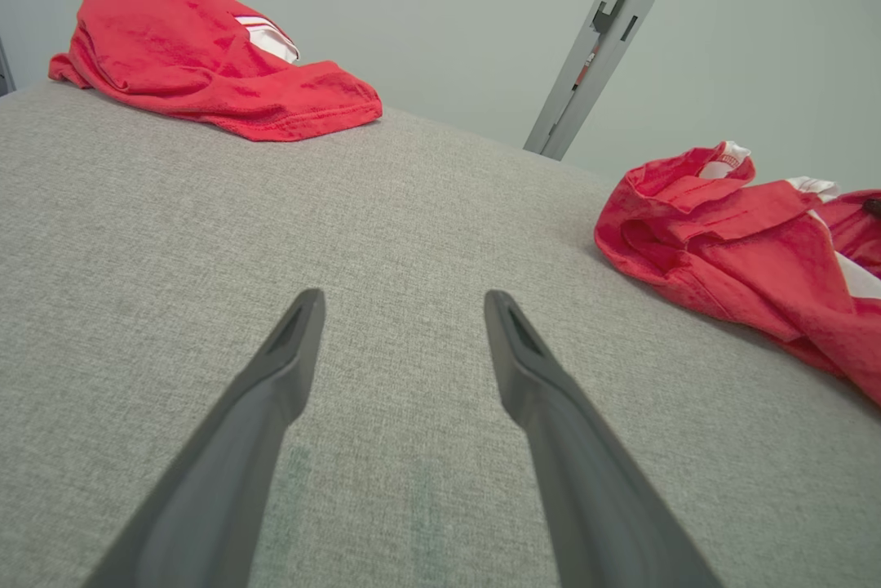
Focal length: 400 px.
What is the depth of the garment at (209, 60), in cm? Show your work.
Real size ≈ 23.4 cm
Opposite edges: (77, 23), (381, 109)
Size in the image = √((381 - 77)² + (109 - 23)²) = 316 px
Distance = focal length × real size / size in the image = 400 × 23.4 / 316 = 29.6 cm
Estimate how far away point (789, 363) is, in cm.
24.8
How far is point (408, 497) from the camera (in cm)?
14.5
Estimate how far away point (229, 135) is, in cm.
27.7
